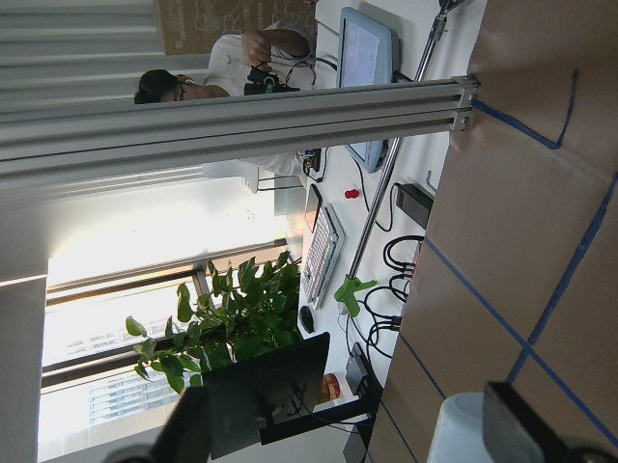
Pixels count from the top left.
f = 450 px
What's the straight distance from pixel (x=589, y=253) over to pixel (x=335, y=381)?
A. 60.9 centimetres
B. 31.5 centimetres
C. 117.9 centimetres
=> C.
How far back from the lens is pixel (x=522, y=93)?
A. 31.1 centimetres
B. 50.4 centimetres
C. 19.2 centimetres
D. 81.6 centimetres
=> B.
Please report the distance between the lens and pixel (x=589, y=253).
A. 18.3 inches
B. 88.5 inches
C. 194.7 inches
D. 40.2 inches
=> A.
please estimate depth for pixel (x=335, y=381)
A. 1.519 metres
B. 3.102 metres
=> A.
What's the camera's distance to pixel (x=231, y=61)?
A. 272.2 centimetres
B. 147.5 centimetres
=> B.
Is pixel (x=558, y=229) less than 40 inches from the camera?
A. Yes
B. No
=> A.
